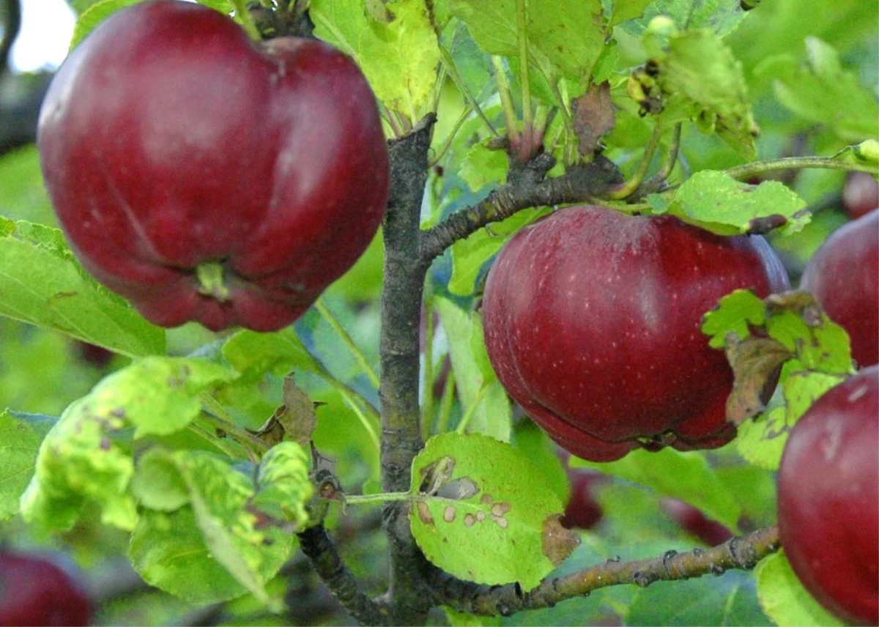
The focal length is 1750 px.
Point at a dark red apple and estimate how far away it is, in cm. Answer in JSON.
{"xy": [617, 328], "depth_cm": 42.9}
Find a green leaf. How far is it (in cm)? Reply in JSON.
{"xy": [102, 443], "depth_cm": 36.8}
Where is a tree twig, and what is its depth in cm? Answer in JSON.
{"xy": [403, 365], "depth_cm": 46.9}
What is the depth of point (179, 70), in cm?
36.4
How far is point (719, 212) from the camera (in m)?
0.408
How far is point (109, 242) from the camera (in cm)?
37.5
